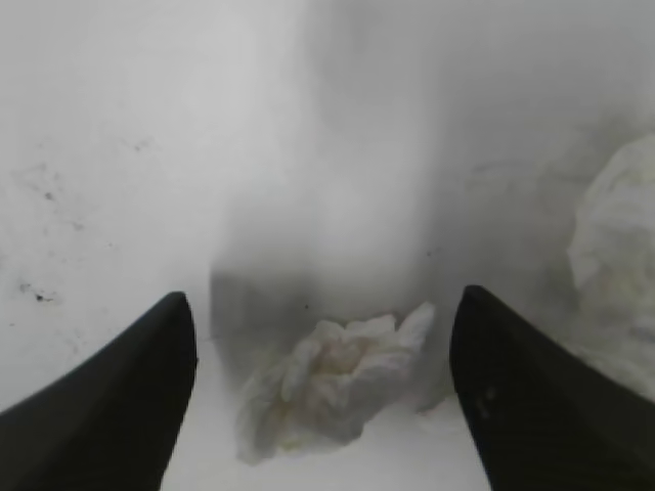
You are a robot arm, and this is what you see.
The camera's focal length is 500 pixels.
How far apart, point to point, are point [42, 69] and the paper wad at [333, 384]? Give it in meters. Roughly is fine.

0.10 meters

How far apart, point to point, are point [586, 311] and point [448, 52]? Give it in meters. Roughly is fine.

0.07 meters

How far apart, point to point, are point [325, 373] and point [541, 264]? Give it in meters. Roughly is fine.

0.06 meters

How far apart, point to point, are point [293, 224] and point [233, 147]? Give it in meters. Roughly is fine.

0.02 meters

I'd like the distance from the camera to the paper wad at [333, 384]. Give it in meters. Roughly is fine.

0.13 meters

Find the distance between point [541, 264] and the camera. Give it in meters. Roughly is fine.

0.12 meters

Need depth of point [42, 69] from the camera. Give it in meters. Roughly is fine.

0.11 meters

